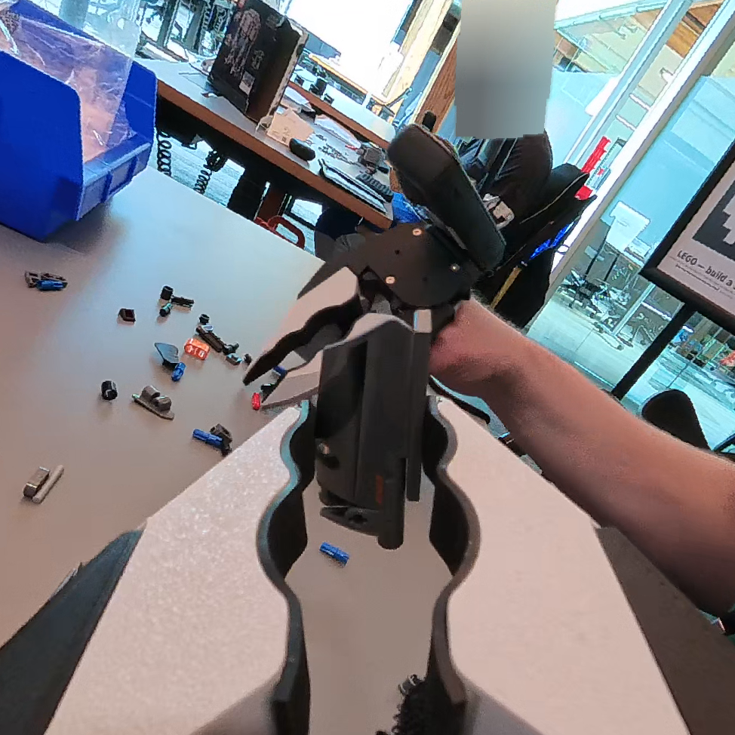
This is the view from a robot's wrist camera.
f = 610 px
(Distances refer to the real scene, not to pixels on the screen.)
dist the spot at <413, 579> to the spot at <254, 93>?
1.798 m
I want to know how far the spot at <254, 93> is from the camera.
1.865 m
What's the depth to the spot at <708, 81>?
4.120 m
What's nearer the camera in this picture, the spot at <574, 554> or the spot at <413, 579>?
the spot at <574, 554>
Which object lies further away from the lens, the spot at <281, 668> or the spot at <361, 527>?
the spot at <361, 527>
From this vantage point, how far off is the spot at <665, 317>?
4.047 m
